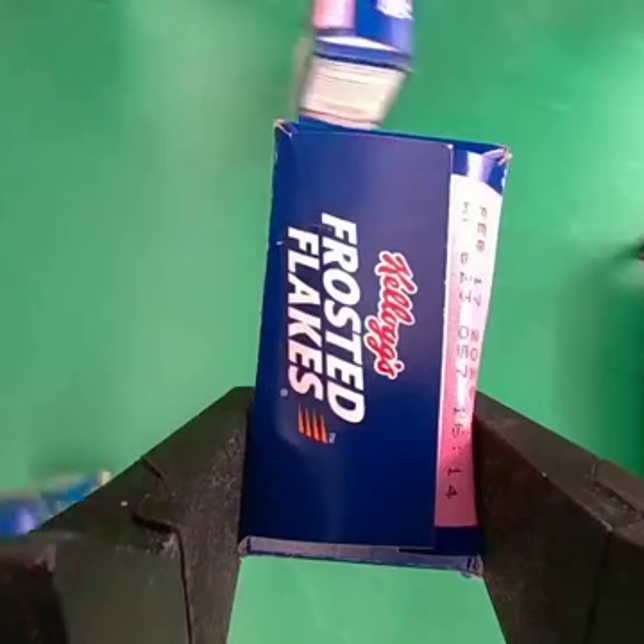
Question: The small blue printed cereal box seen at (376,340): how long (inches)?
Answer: 2.5 inches

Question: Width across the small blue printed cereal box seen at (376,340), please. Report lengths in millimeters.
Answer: 34 millimeters

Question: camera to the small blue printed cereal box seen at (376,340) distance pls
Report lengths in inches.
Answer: 3.4 inches

